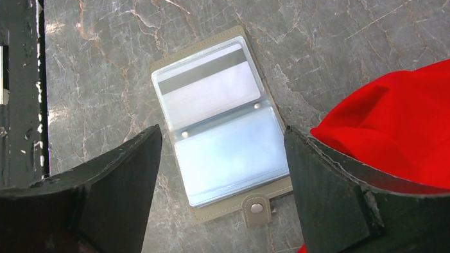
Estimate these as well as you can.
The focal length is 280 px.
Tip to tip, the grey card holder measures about 17.1 centimeters.
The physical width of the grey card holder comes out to 10.0 centimeters.
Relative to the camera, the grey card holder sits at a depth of 25.1 centimeters.
